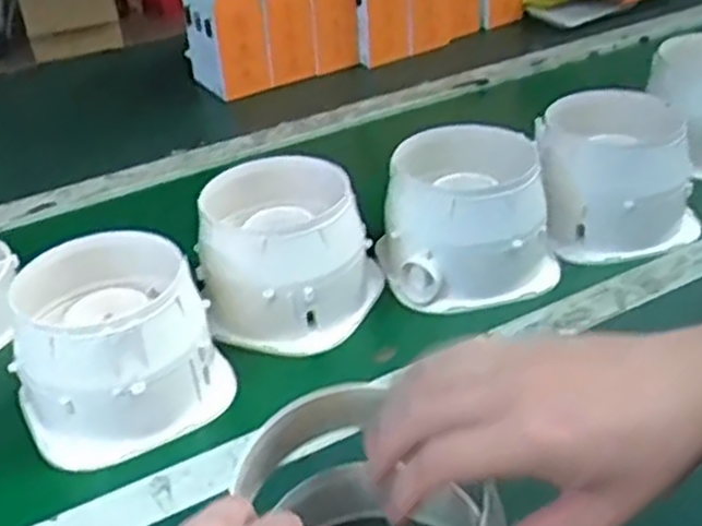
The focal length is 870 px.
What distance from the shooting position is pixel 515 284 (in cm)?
66.5

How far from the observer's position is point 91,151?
1086 millimetres

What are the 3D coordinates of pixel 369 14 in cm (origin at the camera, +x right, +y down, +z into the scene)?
(2.3, -30.9, 108.0)

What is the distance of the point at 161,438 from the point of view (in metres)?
0.569

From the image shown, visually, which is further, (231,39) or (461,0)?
(461,0)

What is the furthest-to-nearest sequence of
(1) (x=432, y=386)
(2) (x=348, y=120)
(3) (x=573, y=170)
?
(2) (x=348, y=120) > (3) (x=573, y=170) > (1) (x=432, y=386)

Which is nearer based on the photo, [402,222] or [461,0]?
[402,222]

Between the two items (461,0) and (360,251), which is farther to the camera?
(461,0)

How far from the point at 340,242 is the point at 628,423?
32.7 centimetres

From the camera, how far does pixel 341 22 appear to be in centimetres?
108.2

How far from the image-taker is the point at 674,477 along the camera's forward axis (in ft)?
1.121

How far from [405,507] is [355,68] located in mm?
819

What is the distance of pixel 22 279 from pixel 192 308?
0.109m

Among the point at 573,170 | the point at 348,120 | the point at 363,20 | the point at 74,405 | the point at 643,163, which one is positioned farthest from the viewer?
the point at 363,20

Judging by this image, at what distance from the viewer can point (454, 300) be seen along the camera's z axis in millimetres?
667

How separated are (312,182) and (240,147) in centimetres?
30.1

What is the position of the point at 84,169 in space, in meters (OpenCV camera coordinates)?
(-0.334, -0.117, 1.086)

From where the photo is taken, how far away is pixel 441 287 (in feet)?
2.173

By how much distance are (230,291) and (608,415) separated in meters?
0.350

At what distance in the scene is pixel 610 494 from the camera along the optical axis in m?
0.339

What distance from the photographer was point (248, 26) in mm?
989

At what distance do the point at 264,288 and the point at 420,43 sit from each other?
0.629 metres

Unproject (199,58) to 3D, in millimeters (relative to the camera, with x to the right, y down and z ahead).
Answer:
(-189, -255, 1077)
